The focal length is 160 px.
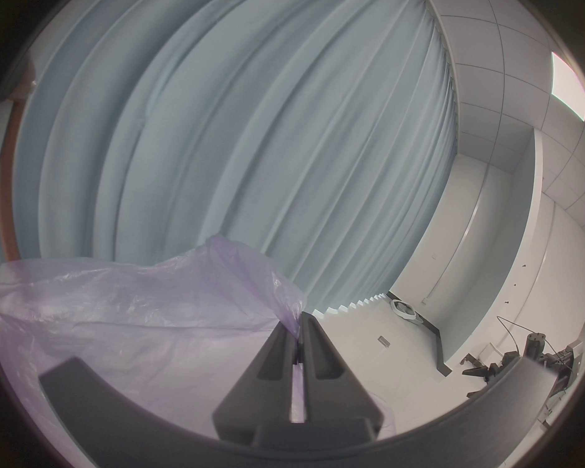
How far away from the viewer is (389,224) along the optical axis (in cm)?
104.8

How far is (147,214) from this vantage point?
290 millimetres

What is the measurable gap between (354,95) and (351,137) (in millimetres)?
198

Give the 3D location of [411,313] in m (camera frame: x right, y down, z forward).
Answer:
(1.674, 1.125, 1.803)

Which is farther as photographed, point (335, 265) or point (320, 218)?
point (335, 265)

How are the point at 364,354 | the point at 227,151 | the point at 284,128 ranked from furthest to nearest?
the point at 364,354 > the point at 284,128 > the point at 227,151

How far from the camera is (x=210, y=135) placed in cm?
32.6

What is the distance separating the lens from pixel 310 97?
1.305 ft

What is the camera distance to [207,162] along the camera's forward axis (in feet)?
1.108

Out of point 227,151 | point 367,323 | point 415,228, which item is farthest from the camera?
point 415,228

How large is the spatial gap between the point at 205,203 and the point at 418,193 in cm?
160.2

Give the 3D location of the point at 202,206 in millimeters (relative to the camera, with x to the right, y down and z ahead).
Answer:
(-235, -71, 385)

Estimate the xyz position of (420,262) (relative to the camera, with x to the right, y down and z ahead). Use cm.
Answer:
(198.8, 45.0, 208.1)

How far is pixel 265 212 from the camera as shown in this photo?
0.473 m

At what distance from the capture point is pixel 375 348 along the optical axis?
3.255ft

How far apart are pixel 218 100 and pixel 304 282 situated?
2.576 feet

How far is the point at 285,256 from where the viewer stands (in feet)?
2.094

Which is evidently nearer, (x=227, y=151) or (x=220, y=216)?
(x=227, y=151)

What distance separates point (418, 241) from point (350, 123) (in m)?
2.336

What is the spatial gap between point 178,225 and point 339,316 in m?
1.318

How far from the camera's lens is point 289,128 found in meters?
0.424

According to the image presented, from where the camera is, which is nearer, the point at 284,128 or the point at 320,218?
the point at 284,128

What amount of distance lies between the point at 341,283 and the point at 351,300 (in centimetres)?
49.2
